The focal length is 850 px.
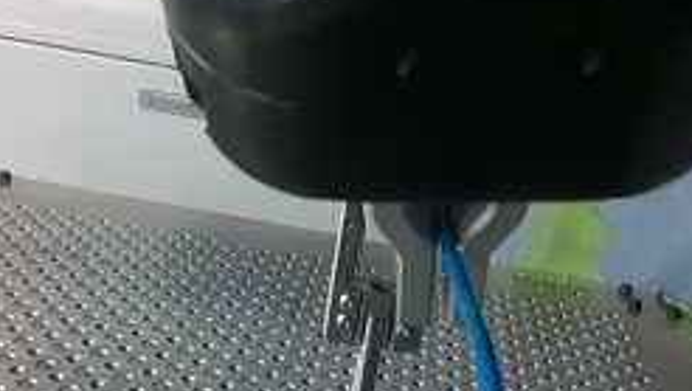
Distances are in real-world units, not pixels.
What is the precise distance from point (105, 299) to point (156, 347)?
0.214ft

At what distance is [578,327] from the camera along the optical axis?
58.0 centimetres

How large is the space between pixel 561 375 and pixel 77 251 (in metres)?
0.324

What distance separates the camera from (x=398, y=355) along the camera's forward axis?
49.8 centimetres

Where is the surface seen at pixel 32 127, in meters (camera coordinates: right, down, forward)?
(-0.417, -0.088, 1.169)

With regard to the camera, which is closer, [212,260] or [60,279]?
[60,279]

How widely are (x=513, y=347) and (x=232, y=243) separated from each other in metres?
0.223

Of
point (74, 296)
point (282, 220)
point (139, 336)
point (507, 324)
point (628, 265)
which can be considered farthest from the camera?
point (282, 220)

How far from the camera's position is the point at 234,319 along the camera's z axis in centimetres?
51.3

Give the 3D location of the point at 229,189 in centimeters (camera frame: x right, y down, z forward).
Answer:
(-15.7, -0.7, 116.3)

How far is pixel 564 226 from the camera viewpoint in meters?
0.690

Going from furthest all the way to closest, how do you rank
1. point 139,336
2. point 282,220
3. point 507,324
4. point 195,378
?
point 282,220
point 507,324
point 139,336
point 195,378

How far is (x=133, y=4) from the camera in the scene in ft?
4.466

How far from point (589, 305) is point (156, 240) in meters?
0.319

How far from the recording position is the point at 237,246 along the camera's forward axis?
0.631 metres

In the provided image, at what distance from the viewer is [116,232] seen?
62.0 cm

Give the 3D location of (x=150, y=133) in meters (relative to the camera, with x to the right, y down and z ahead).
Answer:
(-0.258, -0.081, 1.154)

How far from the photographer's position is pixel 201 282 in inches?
21.95

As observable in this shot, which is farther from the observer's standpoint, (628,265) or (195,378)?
(628,265)

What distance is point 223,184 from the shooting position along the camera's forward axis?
1161 mm

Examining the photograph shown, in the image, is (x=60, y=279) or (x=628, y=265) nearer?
(x=60, y=279)

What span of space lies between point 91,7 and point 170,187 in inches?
14.56

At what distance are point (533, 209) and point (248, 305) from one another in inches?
10.62
